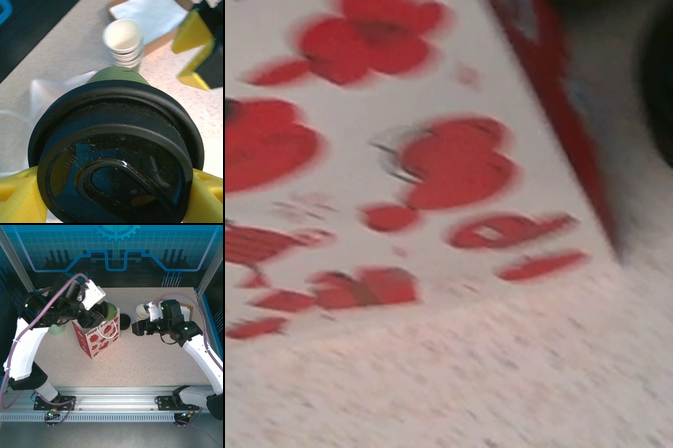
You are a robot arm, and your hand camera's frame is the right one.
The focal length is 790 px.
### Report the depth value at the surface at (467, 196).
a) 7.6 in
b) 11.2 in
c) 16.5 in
b

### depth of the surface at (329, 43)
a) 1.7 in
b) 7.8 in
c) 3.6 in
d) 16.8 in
b

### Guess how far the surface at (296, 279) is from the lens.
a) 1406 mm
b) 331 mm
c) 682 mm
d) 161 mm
b

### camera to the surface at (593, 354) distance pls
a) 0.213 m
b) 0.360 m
b

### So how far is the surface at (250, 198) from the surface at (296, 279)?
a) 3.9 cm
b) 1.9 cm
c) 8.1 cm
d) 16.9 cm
c

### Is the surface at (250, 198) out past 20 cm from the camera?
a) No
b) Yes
b

